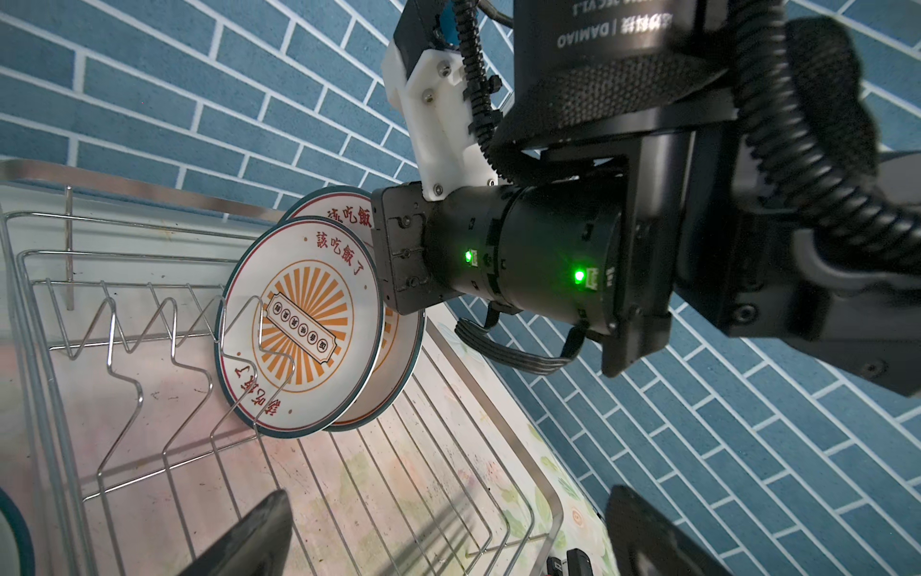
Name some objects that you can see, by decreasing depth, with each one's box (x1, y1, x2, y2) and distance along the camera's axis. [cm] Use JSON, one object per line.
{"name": "white plate", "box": [216, 217, 384, 438], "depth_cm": 29.3}
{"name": "white plate", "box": [281, 186, 425, 431], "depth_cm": 28.3}
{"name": "metal dish rack", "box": [0, 161, 559, 575], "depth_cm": 23.5}

